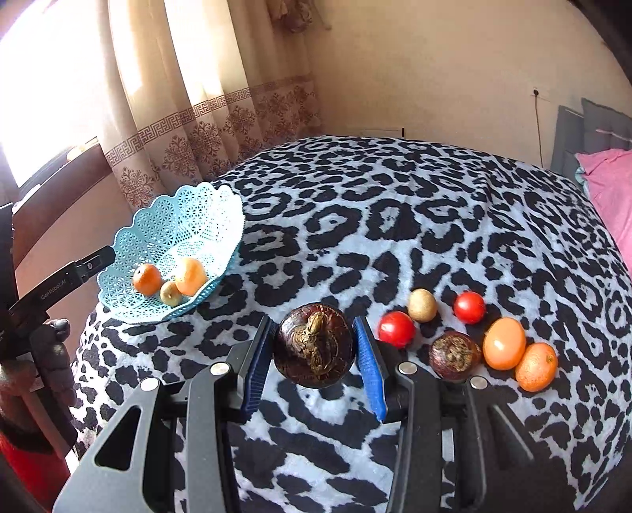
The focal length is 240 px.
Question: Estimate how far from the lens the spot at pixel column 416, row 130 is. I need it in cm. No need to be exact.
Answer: 134

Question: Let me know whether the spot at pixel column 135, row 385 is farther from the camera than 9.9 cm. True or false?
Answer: True

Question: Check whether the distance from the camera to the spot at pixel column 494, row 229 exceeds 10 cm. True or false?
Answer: True

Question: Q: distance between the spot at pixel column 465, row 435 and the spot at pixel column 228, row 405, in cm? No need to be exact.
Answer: 7

